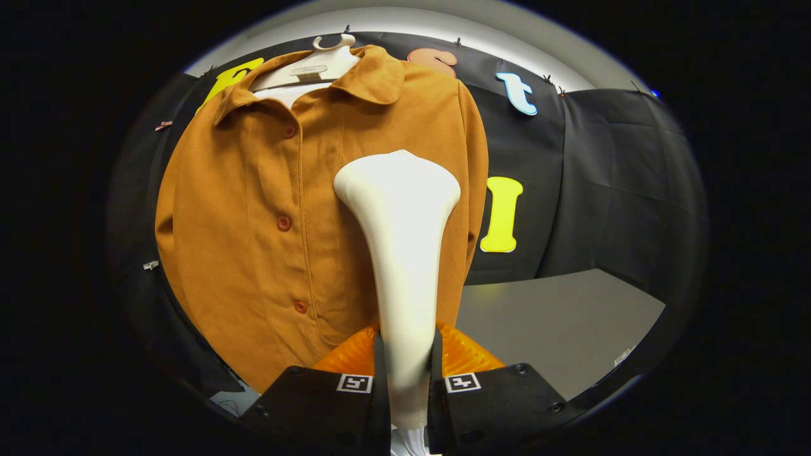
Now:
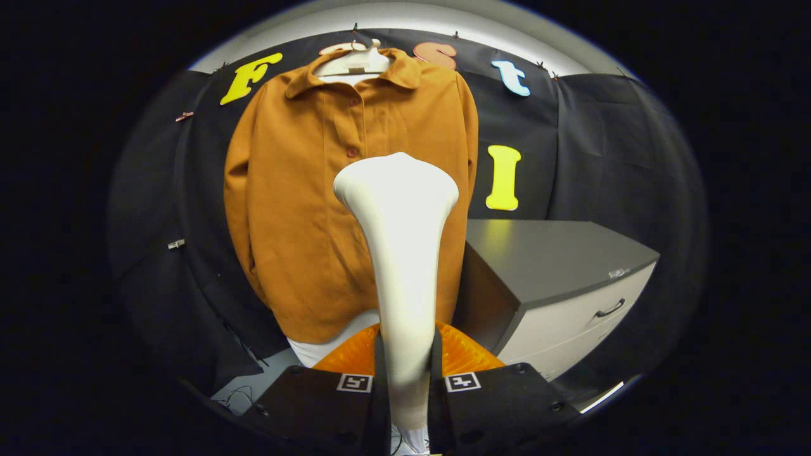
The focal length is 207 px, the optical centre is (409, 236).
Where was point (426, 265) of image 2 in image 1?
moved
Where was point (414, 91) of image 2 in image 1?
[389, 109]
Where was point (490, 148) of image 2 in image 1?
[489, 180]
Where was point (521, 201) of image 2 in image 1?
[519, 242]
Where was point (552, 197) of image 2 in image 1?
[552, 237]
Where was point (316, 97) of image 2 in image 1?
[242, 125]
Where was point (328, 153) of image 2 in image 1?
[251, 219]
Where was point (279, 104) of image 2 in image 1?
[205, 134]
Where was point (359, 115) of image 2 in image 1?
[294, 155]
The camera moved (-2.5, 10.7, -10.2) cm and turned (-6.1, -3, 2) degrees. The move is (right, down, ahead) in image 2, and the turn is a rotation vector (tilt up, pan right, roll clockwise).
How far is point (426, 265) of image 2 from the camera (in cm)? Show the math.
Same point in image 1: it moved, so can't triangulate
Estimated depth ≈ 11.5 cm
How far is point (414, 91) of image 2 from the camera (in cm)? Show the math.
Same point in image 1: (389, 109)
Lens distortion: too large to triangulate
Estimated depth ≈ 25.2 cm
